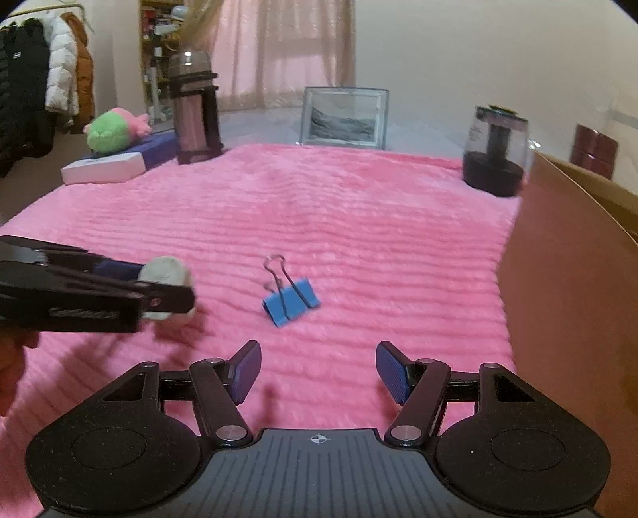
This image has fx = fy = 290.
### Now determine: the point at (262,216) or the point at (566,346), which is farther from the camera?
the point at (262,216)

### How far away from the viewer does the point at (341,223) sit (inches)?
13.5 inches

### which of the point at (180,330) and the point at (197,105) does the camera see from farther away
the point at (197,105)

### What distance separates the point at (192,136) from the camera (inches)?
24.4 inches

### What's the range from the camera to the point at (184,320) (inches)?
7.8 inches

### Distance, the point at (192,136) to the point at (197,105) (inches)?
3.1 inches

